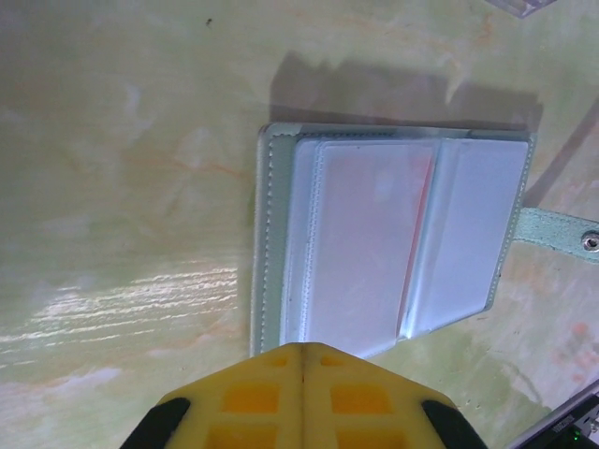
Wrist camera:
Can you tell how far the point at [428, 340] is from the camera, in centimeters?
About 20.4 cm
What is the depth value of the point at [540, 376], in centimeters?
About 32.6 cm
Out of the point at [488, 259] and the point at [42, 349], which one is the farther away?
The point at [488, 259]
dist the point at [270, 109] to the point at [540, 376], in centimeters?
About 35.3 cm
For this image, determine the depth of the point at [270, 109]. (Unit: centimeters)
About 11.3 cm
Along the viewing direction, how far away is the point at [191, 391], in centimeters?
About 6.7 cm
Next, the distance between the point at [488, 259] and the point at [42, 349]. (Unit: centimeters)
About 19.4 cm
